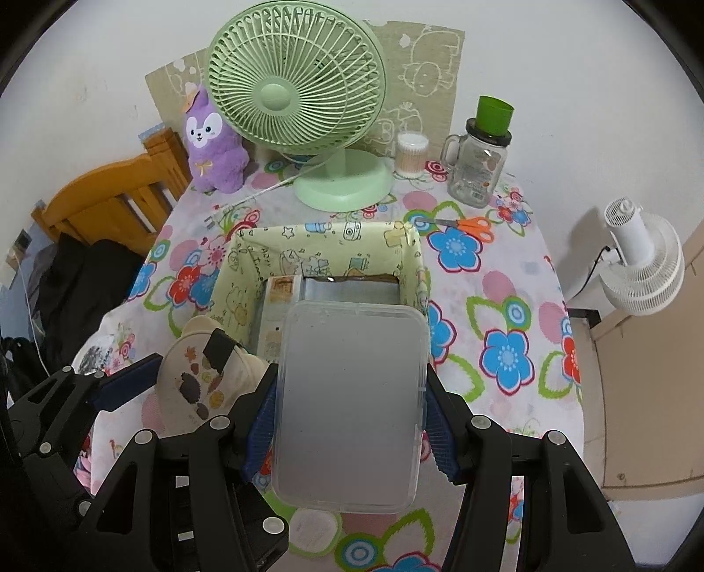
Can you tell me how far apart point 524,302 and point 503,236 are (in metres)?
0.121

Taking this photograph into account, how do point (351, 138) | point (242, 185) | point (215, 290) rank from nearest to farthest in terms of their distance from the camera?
point (215, 290) → point (351, 138) → point (242, 185)

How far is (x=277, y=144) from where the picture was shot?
29.4 centimetres

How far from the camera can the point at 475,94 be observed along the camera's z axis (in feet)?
1.139

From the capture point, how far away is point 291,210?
0.430 meters

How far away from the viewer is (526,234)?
386 mm

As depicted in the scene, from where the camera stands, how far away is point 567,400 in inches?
9.98

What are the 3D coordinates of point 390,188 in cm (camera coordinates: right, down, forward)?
(6.9, -19.4, 43.8)

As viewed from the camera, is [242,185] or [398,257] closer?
[398,257]

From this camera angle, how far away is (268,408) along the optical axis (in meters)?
0.090

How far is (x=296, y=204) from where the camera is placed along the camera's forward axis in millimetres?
436

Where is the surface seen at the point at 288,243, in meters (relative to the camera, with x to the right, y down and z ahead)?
(-0.067, -0.063, 0.284)

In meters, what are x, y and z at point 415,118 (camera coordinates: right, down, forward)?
(0.124, -0.345, 0.416)

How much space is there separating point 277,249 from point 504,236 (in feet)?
1.140

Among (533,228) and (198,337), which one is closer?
(198,337)

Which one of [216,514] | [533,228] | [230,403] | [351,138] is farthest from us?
[533,228]

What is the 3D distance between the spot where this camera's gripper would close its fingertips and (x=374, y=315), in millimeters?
40

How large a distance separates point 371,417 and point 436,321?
0.814ft

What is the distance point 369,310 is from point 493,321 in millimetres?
276

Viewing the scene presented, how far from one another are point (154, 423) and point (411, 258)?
0.383m

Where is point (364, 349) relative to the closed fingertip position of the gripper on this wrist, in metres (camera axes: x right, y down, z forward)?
(0.004, -0.018, -0.028)

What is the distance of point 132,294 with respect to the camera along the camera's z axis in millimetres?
369

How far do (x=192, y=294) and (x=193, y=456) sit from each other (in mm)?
363

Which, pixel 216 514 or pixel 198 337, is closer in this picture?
pixel 216 514

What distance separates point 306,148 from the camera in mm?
315

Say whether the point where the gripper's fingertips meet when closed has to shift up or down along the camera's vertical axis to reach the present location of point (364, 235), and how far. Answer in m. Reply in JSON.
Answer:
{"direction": "up", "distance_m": 0.104}

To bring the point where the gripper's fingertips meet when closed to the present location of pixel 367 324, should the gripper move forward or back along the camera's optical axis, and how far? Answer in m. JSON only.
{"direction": "back", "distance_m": 0.025}
